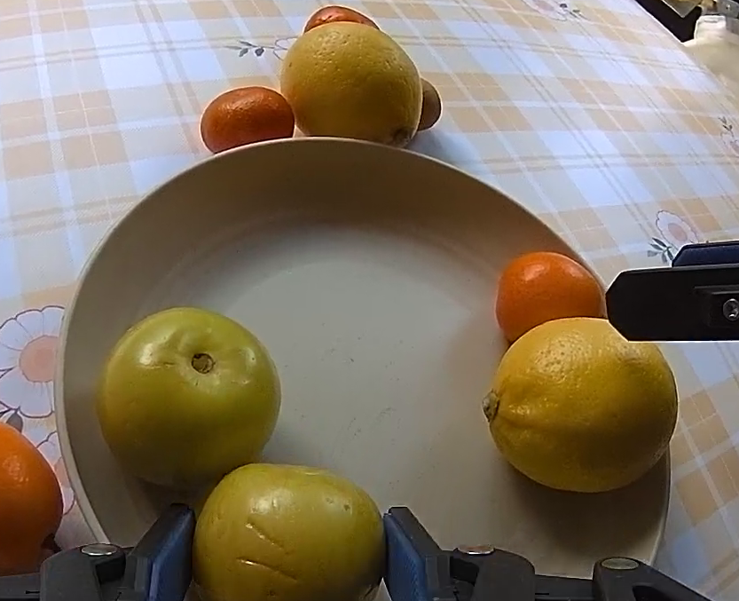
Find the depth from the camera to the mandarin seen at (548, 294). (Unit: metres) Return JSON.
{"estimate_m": 0.219}
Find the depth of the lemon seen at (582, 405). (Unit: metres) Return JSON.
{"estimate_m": 0.179}
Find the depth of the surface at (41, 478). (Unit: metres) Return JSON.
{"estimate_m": 0.141}
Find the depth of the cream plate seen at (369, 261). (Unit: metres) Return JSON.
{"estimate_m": 0.244}
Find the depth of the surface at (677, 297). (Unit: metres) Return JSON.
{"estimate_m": 0.154}
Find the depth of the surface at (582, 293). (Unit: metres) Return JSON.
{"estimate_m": 0.220}
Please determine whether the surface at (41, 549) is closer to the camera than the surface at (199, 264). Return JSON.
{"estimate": true}
